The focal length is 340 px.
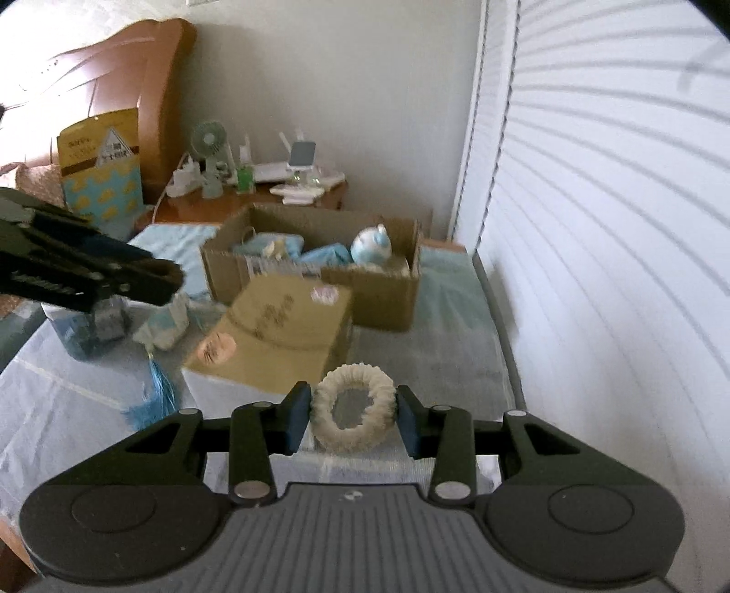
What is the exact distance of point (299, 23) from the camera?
700 millimetres

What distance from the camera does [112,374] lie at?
0.269 metres

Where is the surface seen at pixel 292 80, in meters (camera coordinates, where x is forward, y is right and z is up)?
(0.814, -0.179, 0.681)

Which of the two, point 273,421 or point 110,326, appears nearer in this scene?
point 273,421

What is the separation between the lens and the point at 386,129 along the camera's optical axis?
87.5 cm

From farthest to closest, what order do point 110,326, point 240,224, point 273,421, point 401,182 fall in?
1. point 401,182
2. point 240,224
3. point 110,326
4. point 273,421

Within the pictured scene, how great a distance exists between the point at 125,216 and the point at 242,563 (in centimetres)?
101.0

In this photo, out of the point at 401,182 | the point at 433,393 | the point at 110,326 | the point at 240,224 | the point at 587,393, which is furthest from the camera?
the point at 401,182

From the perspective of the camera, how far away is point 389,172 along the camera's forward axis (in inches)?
37.55

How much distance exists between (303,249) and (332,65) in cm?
70.5

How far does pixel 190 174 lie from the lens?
0.818 meters

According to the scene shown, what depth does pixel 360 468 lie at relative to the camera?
22.1 cm

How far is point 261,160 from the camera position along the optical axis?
967 millimetres

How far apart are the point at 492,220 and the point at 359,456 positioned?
1.286 feet

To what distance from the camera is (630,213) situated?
153 millimetres

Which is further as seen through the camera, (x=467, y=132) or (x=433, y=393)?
(x=467, y=132)

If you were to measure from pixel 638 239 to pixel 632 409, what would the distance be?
0.325 ft

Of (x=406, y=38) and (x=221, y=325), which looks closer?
(x=221, y=325)

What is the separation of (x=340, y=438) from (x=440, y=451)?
5.8 centimetres

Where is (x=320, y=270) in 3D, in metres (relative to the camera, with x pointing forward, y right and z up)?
(0.309, -0.031, 0.039)

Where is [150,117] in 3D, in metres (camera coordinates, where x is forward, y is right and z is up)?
(0.714, -0.571, 0.554)

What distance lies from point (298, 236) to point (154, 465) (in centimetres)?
38.1

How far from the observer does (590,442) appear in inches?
6.65
